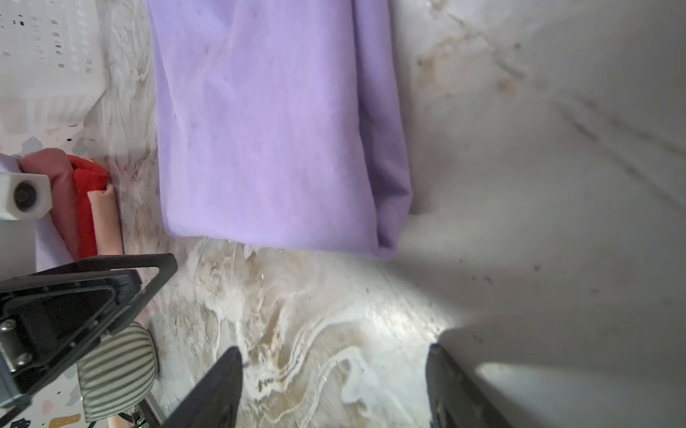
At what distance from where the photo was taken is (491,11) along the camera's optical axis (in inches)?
2.81

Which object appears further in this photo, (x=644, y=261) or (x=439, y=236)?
(x=439, y=236)

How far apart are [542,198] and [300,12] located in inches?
3.46

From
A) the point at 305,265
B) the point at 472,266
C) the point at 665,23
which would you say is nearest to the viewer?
the point at 665,23

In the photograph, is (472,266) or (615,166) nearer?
(615,166)

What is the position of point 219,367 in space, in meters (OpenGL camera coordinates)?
(-0.036, -0.041, -0.082)

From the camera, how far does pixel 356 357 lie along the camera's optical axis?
0.404 ft

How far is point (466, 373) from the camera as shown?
0.300 feet

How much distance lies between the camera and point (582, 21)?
0.201 feet

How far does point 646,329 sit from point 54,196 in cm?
59.6

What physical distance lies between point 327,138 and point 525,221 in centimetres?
5.9

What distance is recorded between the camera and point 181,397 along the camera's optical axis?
1.058ft

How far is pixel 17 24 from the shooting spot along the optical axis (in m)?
0.267

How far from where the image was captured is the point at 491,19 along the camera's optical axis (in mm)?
71

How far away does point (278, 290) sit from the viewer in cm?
15.6

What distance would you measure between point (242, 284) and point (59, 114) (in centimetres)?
45.5

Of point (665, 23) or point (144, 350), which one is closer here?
point (665, 23)

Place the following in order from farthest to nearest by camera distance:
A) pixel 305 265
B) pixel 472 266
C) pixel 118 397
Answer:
1. pixel 118 397
2. pixel 305 265
3. pixel 472 266

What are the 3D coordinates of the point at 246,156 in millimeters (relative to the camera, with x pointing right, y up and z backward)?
(-40, 22, -114)

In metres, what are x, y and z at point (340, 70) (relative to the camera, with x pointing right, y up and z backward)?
(-0.001, 0.042, -0.084)

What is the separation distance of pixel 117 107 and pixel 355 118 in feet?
1.302

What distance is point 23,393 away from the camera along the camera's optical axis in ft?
0.522

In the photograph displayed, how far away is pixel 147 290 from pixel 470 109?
266mm
